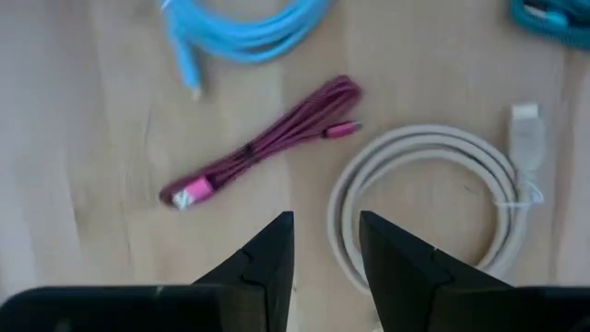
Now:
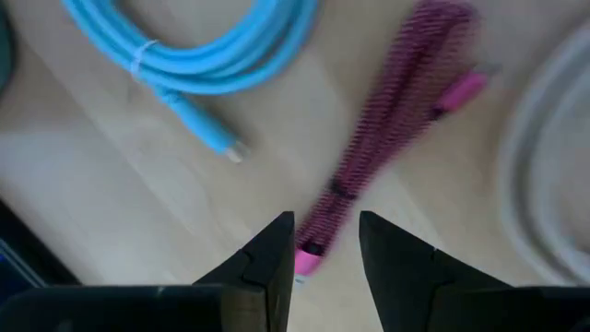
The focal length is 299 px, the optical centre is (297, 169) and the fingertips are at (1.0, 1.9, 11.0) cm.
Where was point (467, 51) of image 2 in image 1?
[353, 110]
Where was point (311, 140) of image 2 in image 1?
[249, 112]
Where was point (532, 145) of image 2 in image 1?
[353, 178]
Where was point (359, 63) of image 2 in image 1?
[300, 85]
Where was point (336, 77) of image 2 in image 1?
[284, 85]
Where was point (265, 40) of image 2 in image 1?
[268, 38]
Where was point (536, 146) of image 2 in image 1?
[354, 179]
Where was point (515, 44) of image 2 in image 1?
[372, 120]
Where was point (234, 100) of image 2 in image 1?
[217, 63]
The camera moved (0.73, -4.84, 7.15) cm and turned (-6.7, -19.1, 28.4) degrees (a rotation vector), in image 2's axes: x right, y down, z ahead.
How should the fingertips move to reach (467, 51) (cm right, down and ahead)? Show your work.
Same point in image 1: (353, 110)
Lens distortion: small
With the camera's turn undone = (353, 110) rotated by (6.7, 19.1, -28.4) degrees = (415, 16)
Disparity in x = 415 - 467 = -52 px
Pixels from centre = 415 - 297 = 118 px
Depth = (focal length * move right - pixels from centre * move ahead) / disparity = (299 * 0.73 - 118 * 7.15) / (-52) = (218.27 - 843.7) / (-52) = -625.43 / (-52) = 12.0 cm
Right of the camera = (x - centre x) * depth / focal length = (467 - 297) * 12.0 / 299 = 6.8 cm
Down from the camera = (y - centre y) * depth / focal length = (51 - 169) * 12.0 / 299 = -4.7 cm
From the fingertips = (right, down, depth) - fingertips = (6.8, -4.7, 12.0) - (1.0, 1.9, 11.0) = (5.8, -6.6, 1.0) cm
Between the fingers? no
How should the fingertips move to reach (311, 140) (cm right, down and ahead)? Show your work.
Same point in image 1: (249, 112)
Lens distortion: small
With the camera's turn undone = (249, 112) rotated by (6.7, 19.1, -28.4) degrees = (315, 83)
Disparity in y = 83 - 140 = -57 px
Pixels from centre = 83 - 169 = -86 px
Depth = (focal length * move down - pixels from centre * move ahead) / disparity = (299 * (-4.84) - (-86) * 7.15) / (-57) = (-1447.16 - (-614.9)) / (-57) = -832.26 / (-57) = 14.6 cm
Right of the camera = (x - centre x) * depth / focal length = (311 - 297) * 14.6 / 299 = 0.7 cm
Down from the camera = (y - centre y) * depth / focal length = (140 - 169) * 14.6 / 299 = -1.4 cm
From the fingertips = (right, down, depth) - fingertips = (0.7, -1.4, 14.6) - (1.0, 1.9, 11.0) = (-0.3, -3.3, 3.6) cm
Between the fingers? no
